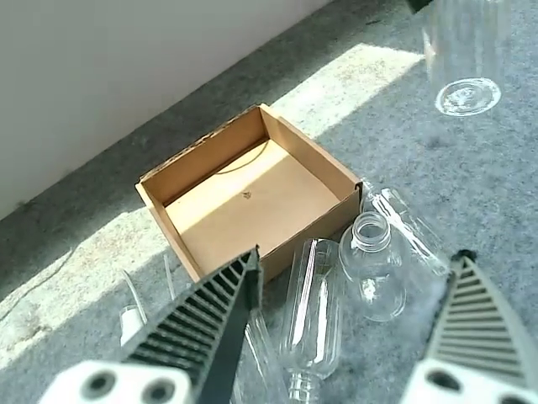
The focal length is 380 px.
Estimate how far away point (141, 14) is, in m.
0.422
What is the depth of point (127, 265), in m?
0.361
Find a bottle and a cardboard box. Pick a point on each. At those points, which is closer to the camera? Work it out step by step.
Bottle: pixel (311, 342), depth ≈ 27.9 cm
Cardboard box: pixel (255, 183), depth ≈ 38.3 cm
Depths: 27.9 < 38.3
Closer to the camera: bottle
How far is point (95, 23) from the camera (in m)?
0.399
